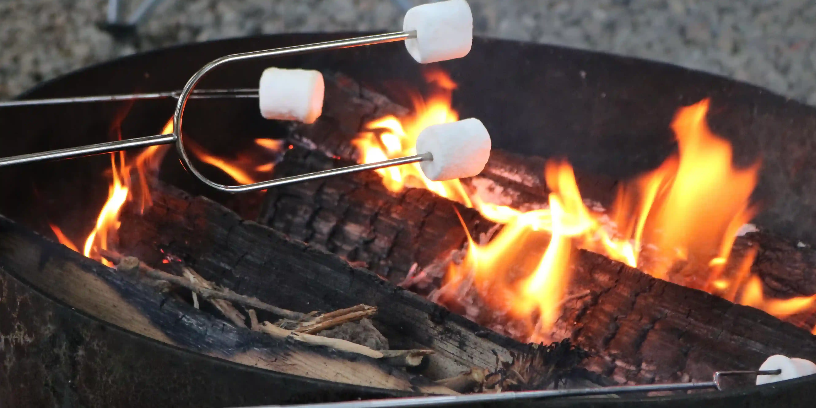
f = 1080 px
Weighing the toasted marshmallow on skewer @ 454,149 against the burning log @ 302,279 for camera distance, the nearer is the toasted marshmallow on skewer.
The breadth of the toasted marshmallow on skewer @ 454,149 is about 0.029 m.
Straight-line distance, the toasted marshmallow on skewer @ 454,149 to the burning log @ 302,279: 0.142 m.
